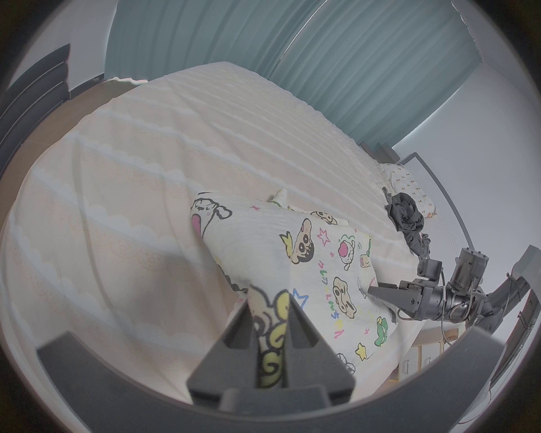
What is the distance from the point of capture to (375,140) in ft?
4.706

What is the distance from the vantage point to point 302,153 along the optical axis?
1.171 ft

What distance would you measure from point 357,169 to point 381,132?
1376 millimetres

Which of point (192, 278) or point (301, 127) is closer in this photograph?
point (192, 278)

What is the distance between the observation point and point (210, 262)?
13.1cm

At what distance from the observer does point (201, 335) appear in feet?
0.306

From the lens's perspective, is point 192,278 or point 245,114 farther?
point 245,114

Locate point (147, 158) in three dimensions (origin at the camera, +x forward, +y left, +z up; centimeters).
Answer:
(14.4, 15.4, 7.3)

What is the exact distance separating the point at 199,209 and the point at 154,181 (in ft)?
0.299

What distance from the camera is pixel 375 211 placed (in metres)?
0.456

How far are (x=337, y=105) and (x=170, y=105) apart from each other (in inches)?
58.79

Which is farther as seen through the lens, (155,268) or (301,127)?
(301,127)

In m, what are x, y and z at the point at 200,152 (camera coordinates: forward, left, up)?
(0.191, 0.101, 0.094)

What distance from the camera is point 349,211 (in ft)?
1.096

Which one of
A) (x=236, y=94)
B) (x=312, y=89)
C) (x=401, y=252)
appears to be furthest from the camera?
(x=312, y=89)

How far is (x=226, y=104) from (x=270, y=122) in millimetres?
129

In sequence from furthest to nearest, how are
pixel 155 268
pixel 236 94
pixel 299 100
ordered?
pixel 299 100 > pixel 236 94 > pixel 155 268

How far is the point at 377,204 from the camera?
0.514 m

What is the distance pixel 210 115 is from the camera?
25.0 cm

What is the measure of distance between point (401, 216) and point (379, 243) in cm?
42.2

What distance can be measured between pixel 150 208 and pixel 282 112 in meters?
0.540

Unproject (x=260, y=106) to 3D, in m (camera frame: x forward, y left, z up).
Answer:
(0.402, 0.029, 0.355)

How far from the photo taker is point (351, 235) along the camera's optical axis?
206mm
